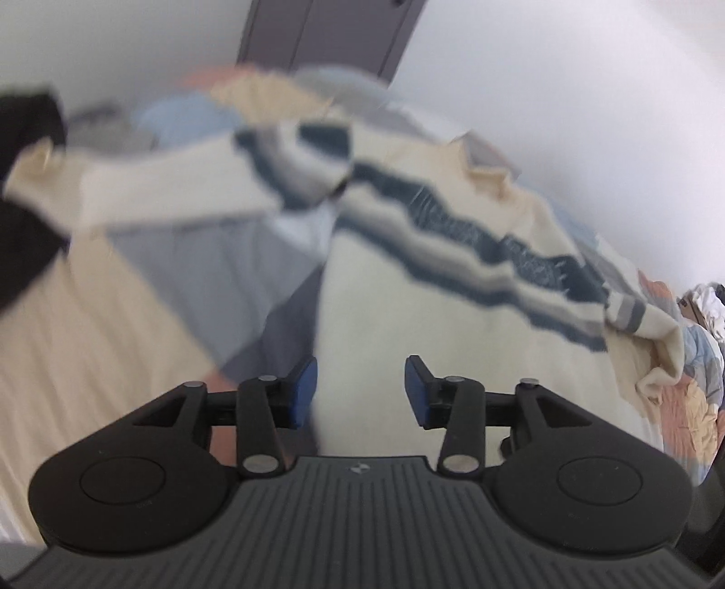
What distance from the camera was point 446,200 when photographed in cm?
48.0

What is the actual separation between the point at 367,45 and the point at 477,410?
4.900ft

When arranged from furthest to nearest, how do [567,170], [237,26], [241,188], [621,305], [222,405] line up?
[237,26], [567,170], [621,305], [241,188], [222,405]

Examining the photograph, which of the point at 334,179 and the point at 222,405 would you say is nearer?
the point at 222,405

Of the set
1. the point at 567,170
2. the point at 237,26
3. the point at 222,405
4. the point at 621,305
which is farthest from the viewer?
the point at 237,26

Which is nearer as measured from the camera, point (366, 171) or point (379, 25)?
point (366, 171)

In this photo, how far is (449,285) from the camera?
0.36 m

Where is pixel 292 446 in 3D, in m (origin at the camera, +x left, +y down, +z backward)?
(0.049, 0.117, -0.215)

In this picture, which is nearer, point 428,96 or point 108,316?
point 108,316

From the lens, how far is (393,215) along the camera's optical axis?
38.4 centimetres

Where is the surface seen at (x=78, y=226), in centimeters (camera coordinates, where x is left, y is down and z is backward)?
(30.0, -5.9, -25.8)

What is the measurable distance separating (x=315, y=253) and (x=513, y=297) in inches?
9.63

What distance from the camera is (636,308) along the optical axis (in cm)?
45.5

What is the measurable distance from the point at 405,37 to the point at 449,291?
1221 mm

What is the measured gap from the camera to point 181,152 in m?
0.36

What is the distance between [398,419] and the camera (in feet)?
0.78

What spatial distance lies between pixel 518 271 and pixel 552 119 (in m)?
0.93

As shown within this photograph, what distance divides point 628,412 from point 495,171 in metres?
0.47

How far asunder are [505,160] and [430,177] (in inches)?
17.52

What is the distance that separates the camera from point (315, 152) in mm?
437

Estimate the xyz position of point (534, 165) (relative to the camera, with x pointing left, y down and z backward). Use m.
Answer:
(-0.668, -0.447, -1.098)

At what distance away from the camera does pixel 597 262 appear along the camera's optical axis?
1.960 ft

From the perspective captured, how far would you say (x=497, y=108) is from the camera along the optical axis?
1058mm
